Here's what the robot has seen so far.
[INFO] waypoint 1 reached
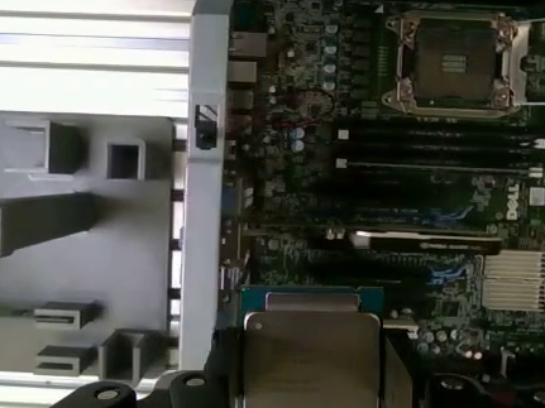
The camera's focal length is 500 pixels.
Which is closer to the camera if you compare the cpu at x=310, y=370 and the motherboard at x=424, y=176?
cpu
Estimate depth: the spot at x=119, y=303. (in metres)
0.398
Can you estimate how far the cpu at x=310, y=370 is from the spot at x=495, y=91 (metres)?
0.289
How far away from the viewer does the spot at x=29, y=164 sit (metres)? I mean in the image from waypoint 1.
0.392
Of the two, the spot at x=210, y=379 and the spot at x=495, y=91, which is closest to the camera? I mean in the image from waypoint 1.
spot at x=210, y=379
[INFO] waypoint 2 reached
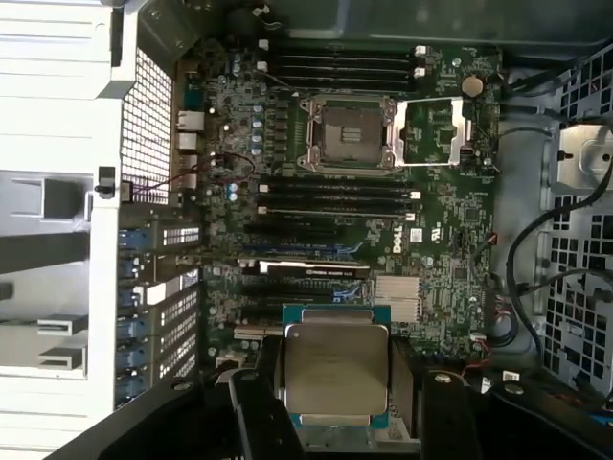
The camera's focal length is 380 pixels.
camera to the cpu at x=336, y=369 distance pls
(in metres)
0.157
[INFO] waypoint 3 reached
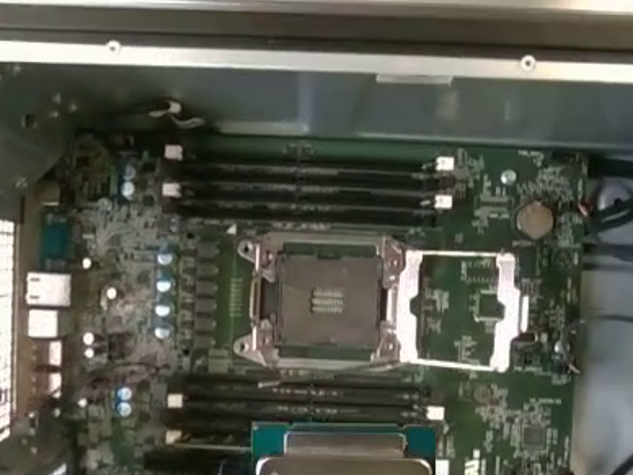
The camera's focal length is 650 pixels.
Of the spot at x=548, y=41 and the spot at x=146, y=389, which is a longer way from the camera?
spot at x=146, y=389
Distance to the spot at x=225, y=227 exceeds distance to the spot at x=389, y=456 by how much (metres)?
0.214
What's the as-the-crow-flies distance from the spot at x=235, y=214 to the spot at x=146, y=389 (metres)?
0.112
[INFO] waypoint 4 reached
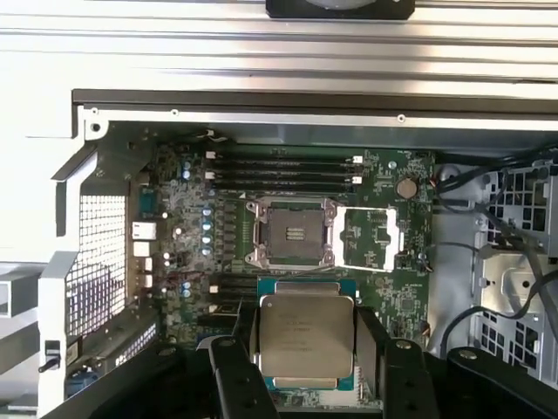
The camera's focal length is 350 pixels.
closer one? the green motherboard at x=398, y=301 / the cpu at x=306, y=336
cpu
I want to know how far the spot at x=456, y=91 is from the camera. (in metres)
0.203
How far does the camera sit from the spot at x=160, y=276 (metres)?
0.363
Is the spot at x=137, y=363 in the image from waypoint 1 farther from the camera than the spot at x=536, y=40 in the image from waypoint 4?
yep
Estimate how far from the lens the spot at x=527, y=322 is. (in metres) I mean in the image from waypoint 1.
0.376
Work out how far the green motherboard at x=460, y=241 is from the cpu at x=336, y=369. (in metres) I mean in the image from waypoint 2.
0.258
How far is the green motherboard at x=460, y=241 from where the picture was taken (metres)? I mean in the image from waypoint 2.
0.370
